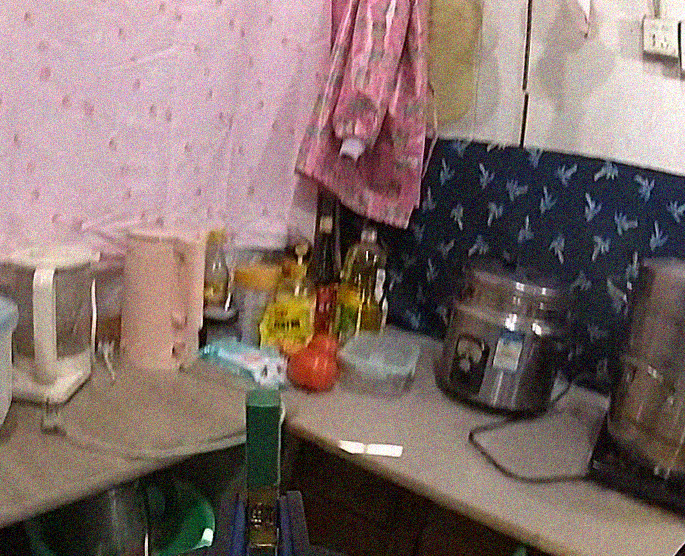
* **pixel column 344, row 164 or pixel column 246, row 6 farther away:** pixel column 344, row 164
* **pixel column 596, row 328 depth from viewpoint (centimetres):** 119.9
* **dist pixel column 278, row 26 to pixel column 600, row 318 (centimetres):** 100.0
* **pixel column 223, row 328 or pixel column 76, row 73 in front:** pixel column 76, row 73
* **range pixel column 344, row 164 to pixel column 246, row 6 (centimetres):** 44.2
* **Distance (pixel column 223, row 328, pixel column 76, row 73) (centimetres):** 59.9
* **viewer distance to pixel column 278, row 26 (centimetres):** 125.9
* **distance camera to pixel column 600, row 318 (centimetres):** 118.9
